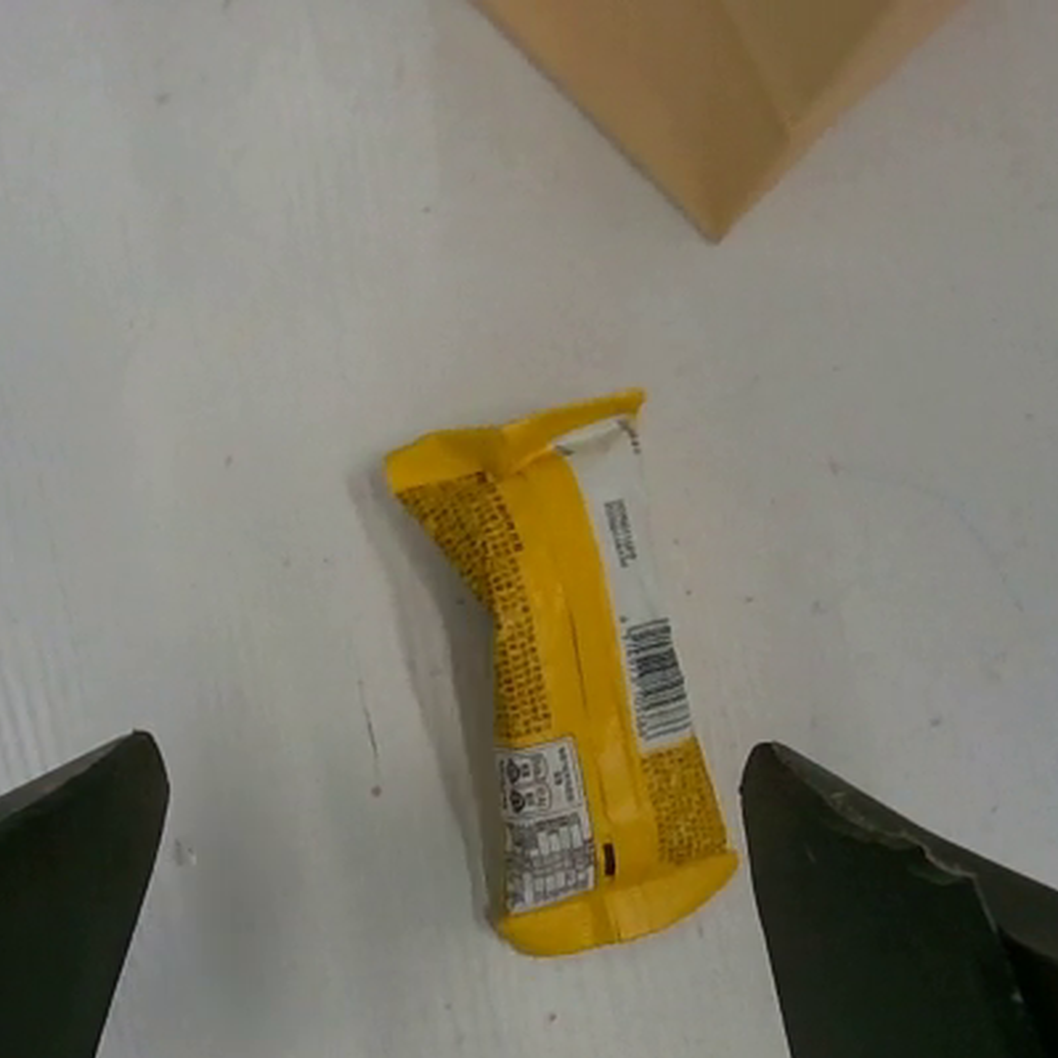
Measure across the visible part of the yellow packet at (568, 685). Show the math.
Actual span ≈ 13.0 cm
Opposite edges: (512, 422), (623, 941)
Apparent span = √((623 - 512)² + (941 - 422)²) = 531 px
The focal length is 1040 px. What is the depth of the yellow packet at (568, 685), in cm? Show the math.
Depth = focal length × actual span / apparent span = 1040 × 13.0 / 531 = 25.5 cm
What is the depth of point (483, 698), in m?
0.27
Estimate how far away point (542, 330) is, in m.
0.28
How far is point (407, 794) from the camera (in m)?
0.26
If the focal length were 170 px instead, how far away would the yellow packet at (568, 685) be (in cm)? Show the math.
Depth = focal length × actual span / apparent span = 170 × 13.0 / 531 = 4.2 cm
